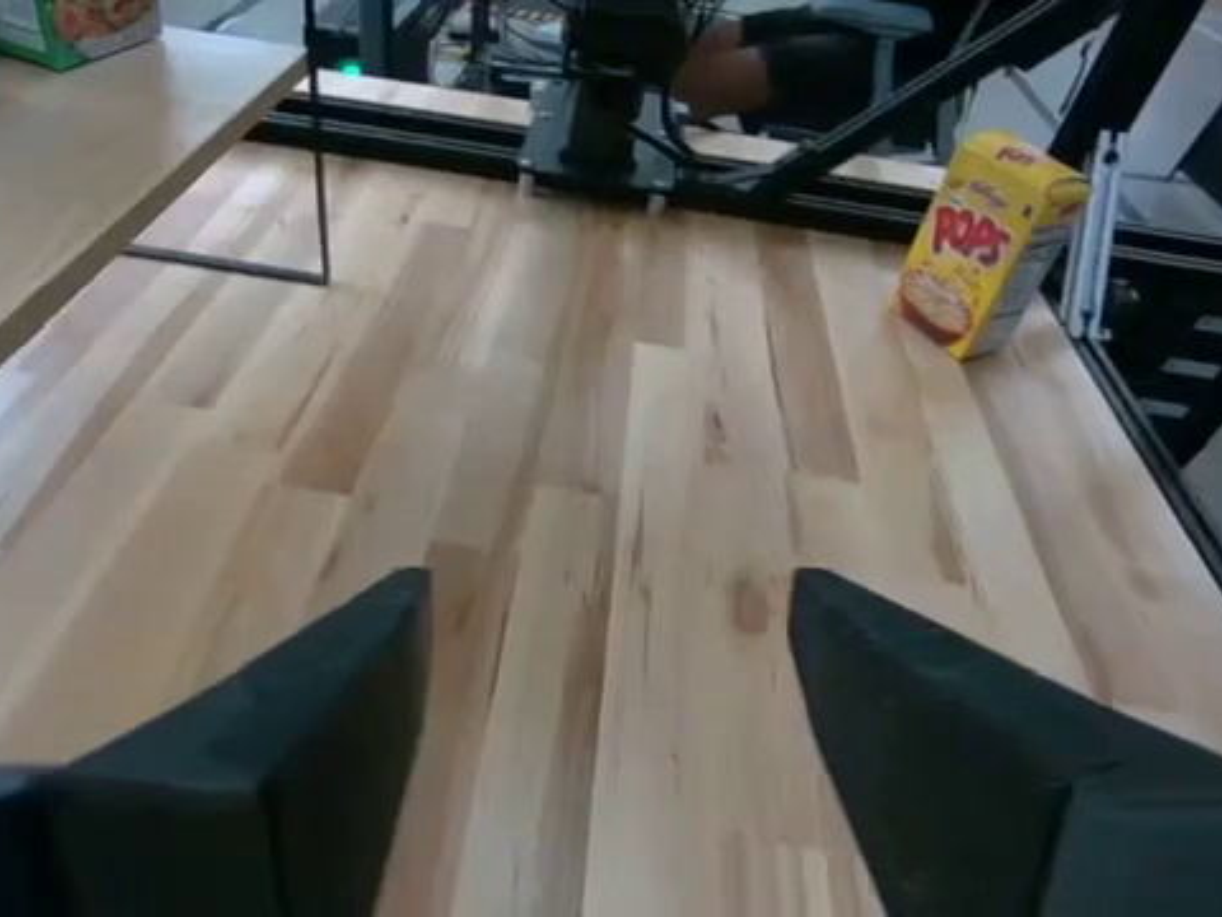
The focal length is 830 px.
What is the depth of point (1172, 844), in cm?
5.1
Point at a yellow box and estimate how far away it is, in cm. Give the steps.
Pixel: (986, 240)
Opposite edges: (928, 214), (1043, 279)
Size in pixels = sqrt((1043 - 928)^2 + (279 - 214)^2) = 132 px
Real size ≈ 8.3 cm
Depth = focal length * real size / size in pixels = 830 * 8.3 / 132 = 52.2 cm
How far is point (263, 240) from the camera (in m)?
0.576
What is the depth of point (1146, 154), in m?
3.165
